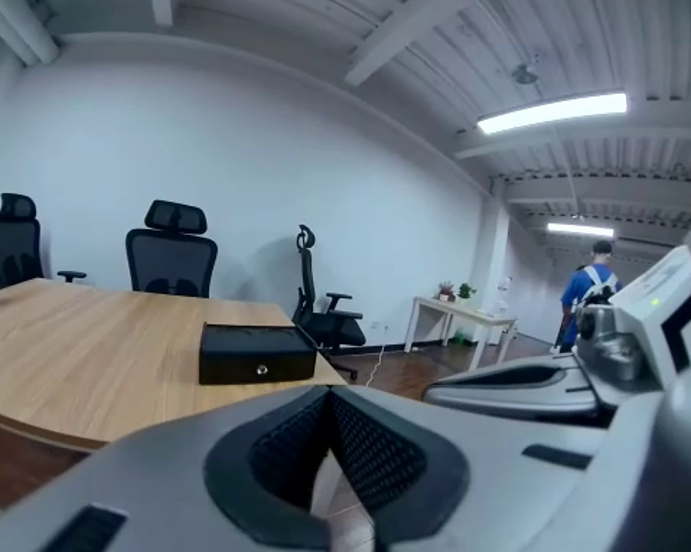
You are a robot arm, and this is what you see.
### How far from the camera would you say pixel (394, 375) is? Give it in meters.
It's 2.095 meters away.

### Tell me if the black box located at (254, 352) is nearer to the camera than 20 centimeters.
no

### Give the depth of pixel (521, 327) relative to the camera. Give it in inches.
Somewhere near 194.0 inches.

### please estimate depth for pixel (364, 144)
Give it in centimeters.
Around 202.8 centimeters.

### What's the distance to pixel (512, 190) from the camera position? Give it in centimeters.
It's 332.3 centimeters away.

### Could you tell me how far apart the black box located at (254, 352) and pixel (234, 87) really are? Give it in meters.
Somewhere around 2.106 meters.

